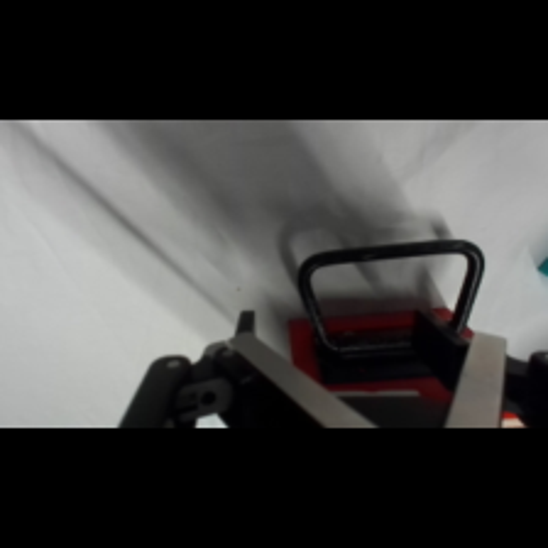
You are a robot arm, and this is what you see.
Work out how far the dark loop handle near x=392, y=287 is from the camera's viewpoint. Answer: That's 0.203 metres.
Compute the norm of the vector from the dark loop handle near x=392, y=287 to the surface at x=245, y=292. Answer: 0.100 metres
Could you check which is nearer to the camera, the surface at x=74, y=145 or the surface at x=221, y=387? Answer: That's the surface at x=221, y=387.
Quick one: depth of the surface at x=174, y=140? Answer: It's roughly 0.155 metres from the lens.
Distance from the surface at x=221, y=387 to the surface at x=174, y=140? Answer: Around 0.126 metres.
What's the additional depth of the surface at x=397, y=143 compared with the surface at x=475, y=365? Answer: by 0.065 metres
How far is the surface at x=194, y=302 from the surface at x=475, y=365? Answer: roughly 0.164 metres
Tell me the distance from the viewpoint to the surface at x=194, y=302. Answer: I'd say 0.205 metres.
